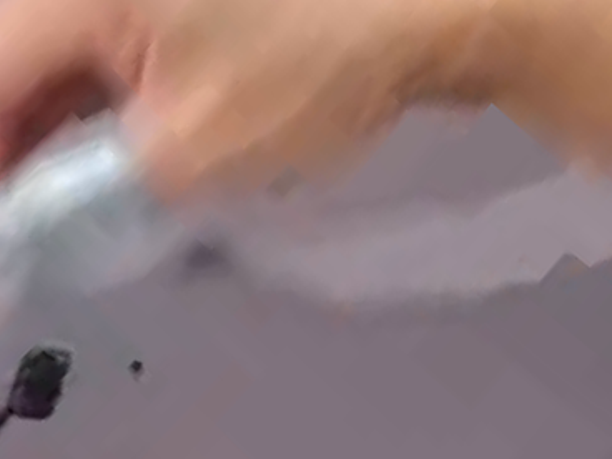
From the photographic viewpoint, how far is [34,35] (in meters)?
0.257

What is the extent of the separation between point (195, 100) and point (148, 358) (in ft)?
0.339

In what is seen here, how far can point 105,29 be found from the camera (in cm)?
24.9

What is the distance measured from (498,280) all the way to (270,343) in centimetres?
7.2

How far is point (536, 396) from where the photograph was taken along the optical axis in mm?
348

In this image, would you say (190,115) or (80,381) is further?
(80,381)

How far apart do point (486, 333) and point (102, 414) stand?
0.116m

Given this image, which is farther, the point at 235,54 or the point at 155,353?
the point at 155,353

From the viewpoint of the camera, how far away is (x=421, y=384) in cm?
34.6

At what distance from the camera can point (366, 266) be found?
1.146 ft

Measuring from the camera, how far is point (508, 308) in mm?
350

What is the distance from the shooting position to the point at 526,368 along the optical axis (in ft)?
1.149

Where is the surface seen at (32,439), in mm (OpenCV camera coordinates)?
(-75, 58, 318)

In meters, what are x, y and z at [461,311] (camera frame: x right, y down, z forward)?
(0.047, 0.025, 0.350)

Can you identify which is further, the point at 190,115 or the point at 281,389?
the point at 281,389

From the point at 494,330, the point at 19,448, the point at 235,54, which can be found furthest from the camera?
the point at 494,330

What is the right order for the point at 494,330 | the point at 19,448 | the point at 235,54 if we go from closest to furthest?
the point at 235,54, the point at 19,448, the point at 494,330

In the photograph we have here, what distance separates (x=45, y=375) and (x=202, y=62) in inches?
4.61

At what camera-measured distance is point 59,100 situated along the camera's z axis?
10.36 inches

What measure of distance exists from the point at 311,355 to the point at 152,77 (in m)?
0.119

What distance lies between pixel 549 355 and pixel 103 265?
0.136 m

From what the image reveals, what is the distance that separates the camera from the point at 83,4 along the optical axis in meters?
0.250

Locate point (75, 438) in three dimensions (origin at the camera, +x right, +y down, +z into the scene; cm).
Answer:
(-6.4, 5.8, 32.0)
